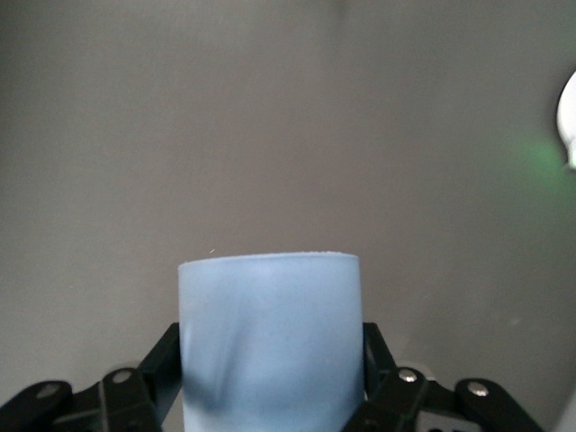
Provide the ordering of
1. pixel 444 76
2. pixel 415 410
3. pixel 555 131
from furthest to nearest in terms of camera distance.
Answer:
pixel 555 131, pixel 444 76, pixel 415 410

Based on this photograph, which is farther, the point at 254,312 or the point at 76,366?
the point at 76,366

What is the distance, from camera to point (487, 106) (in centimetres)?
50.4

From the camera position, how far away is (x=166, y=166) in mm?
476

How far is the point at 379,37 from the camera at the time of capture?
1.532ft

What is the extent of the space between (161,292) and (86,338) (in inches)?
5.32

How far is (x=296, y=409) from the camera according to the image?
10.1 centimetres

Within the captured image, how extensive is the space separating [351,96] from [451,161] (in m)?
0.18

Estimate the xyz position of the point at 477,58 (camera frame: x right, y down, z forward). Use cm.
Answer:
(26.4, -22.4, 48.7)

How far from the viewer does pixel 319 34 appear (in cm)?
45.9

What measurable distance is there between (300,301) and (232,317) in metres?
0.02

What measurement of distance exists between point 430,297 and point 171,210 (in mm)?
425

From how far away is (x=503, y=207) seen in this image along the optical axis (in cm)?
54.2

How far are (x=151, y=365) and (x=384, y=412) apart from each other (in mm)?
79

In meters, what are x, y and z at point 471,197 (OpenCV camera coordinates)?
(0.277, -0.030, 0.533)

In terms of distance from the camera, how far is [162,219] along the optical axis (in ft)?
1.61

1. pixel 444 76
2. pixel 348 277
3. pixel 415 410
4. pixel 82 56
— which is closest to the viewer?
pixel 415 410

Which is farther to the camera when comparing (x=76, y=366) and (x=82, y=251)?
(x=76, y=366)

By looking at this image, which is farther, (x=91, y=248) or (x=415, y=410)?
(x=91, y=248)

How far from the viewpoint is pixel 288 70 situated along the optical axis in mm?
464

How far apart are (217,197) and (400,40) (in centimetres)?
33.2

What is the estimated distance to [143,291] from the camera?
0.51 meters

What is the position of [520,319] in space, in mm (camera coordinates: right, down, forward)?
(392, 175, 587)
